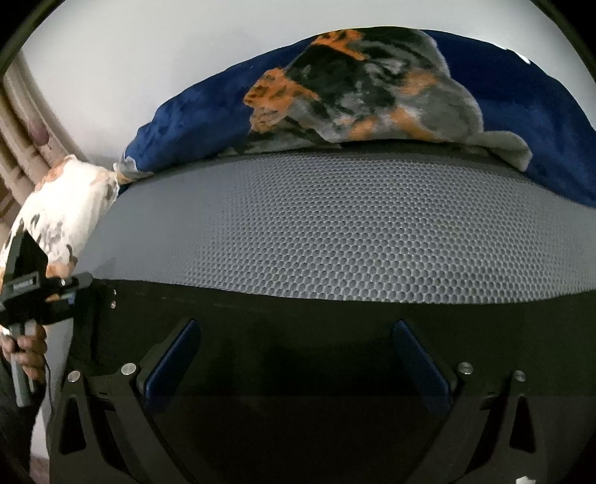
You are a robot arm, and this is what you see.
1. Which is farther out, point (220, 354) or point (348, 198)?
point (348, 198)
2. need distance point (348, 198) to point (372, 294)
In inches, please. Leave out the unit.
3.3
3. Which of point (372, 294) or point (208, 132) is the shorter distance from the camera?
point (372, 294)
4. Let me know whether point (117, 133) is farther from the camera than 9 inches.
Yes.
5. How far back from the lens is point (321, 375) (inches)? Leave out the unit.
4.5
